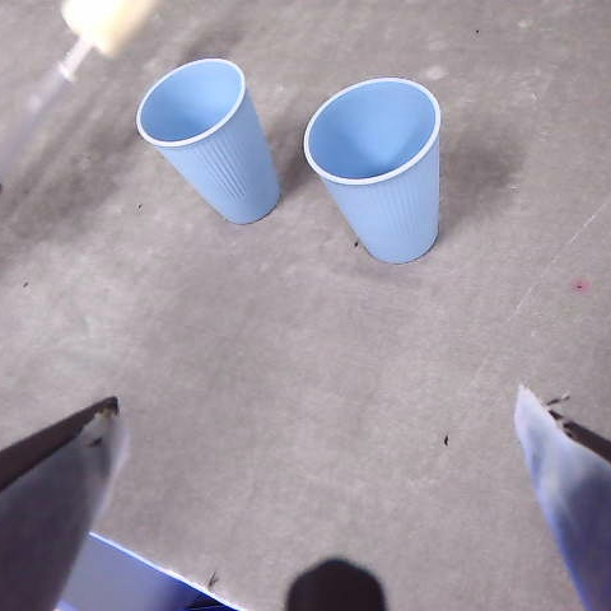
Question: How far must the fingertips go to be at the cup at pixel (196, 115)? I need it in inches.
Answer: Roughly 14.6 in.

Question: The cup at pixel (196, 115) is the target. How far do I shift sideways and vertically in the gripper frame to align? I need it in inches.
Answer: Left by 3.9 in, up by 1.9 in.

